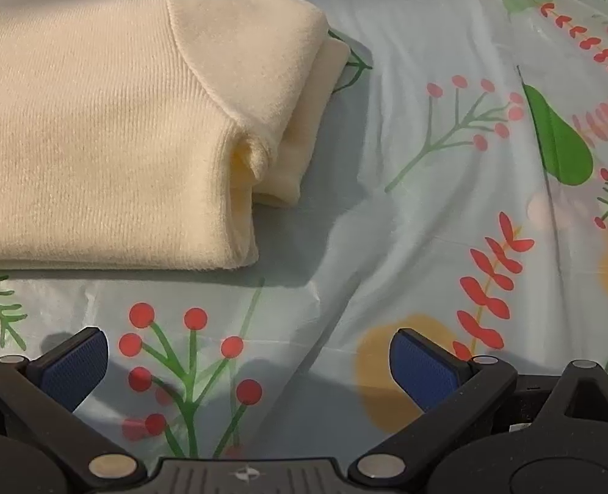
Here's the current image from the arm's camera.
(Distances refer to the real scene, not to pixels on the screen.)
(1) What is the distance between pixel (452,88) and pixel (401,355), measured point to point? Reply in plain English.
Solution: Going straight from pixel (452,88) to pixel (401,355) covers 8.8 inches.
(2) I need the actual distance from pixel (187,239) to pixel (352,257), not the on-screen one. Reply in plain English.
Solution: Straight-line distance, pixel (187,239) to pixel (352,257): 3.4 inches.
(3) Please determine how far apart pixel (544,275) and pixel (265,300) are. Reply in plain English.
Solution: The real-world distance between pixel (544,275) and pixel (265,300) is approximately 6.5 inches.
